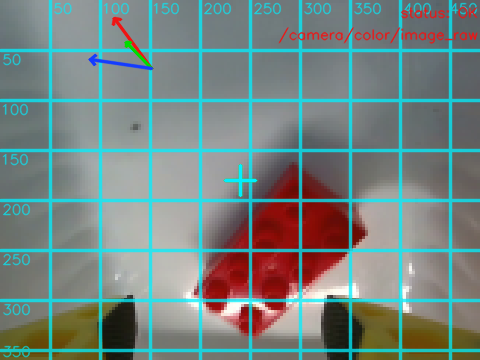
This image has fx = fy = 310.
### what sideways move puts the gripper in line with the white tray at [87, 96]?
Left by 5.7 cm.

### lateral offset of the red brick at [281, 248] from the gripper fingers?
Right by 1.8 cm.

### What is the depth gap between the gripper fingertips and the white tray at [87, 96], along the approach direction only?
About 6.2 cm.

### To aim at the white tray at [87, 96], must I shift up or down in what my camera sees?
Up.

